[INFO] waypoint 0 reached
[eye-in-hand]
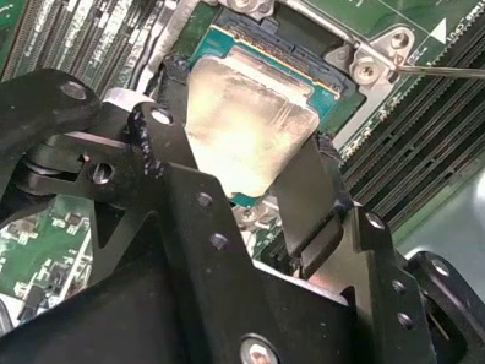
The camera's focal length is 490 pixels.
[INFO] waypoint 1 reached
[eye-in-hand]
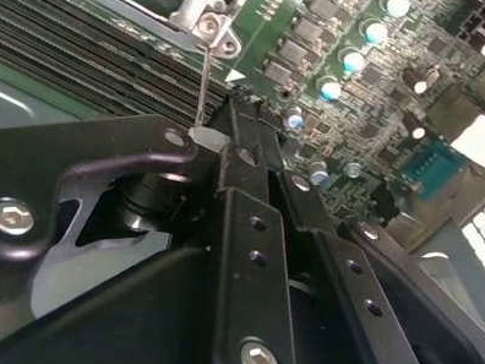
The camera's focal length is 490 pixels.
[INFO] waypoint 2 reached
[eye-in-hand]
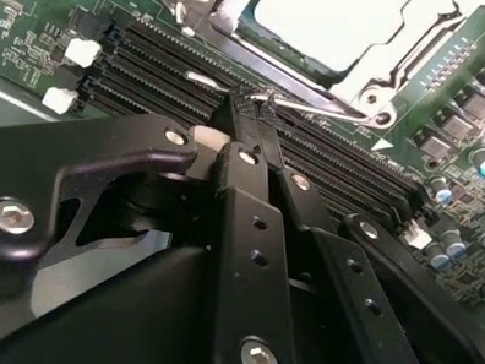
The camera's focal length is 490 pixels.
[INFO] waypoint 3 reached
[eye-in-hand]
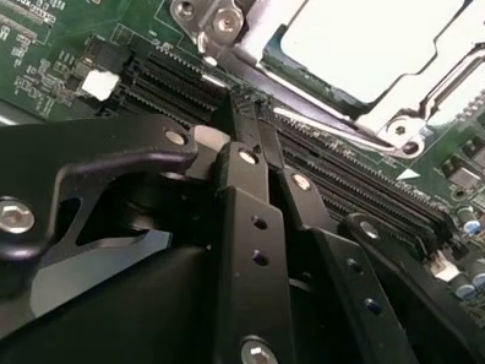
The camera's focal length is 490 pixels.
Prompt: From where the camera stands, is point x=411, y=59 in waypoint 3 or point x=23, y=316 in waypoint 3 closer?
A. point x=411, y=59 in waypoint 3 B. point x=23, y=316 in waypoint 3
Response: B

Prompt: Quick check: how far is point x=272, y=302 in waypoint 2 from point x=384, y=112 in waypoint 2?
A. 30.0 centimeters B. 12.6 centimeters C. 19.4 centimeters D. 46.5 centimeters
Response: B

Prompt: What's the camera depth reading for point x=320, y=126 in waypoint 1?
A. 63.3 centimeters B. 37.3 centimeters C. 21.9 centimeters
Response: C

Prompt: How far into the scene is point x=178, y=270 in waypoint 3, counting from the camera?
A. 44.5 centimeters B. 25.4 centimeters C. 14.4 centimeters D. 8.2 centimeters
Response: D

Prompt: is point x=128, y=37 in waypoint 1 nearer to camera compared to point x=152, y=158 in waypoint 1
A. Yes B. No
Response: B

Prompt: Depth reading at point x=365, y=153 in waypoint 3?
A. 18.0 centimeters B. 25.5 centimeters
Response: A

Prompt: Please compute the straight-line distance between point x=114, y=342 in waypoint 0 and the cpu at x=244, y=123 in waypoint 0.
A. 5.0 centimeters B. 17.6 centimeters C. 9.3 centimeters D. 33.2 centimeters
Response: C

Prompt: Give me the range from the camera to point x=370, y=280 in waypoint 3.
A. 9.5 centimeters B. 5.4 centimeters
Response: A

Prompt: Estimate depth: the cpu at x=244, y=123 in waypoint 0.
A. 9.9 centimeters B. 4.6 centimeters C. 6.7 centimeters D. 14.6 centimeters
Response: D

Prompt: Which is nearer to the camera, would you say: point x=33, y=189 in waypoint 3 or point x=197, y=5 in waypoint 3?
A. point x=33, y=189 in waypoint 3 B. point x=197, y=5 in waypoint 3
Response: A

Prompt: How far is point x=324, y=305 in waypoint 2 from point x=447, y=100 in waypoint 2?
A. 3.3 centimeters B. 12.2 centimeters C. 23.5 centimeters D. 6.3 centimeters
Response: B

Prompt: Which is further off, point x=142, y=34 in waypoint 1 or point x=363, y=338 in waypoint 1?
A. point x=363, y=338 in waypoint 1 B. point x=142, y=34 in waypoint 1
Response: B

